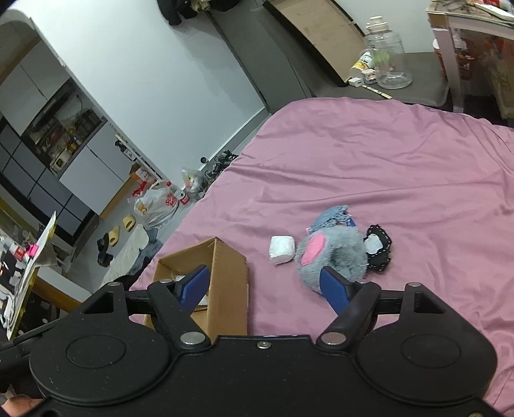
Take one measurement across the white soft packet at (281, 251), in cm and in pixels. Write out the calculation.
Physical size ≈ 4.6 cm
Edge pixels: (281, 235), (282, 263)
Size in pixels = √((282 - 281)² + (263 - 235)²) = 28 px
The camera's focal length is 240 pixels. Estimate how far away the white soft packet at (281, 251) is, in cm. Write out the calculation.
Depth = focal length · physical size / size in pixels = 240 · 4.6 / 28 = 39.4 cm
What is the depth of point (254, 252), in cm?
43.8
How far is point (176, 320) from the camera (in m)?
0.064
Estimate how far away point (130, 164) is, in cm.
229.6
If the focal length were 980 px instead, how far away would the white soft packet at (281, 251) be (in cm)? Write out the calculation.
Depth = focal length · physical size / size in pixels = 980 · 4.6 / 28 = 161.0 cm
